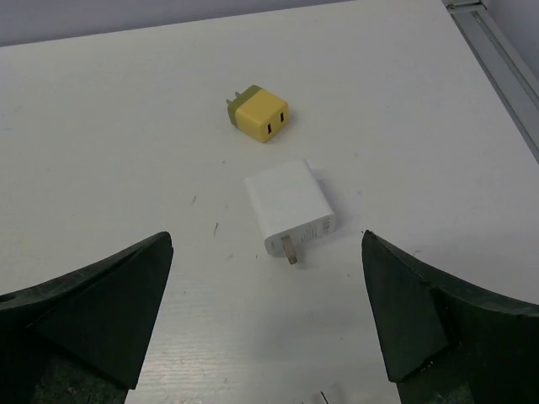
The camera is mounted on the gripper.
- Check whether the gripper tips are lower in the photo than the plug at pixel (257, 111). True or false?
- true
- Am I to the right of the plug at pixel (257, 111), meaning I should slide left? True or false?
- true
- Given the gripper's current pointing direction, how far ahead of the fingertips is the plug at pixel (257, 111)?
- 174 mm
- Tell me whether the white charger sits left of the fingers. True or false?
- false
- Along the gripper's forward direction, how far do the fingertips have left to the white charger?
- 66 mm
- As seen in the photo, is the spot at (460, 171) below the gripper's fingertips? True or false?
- false
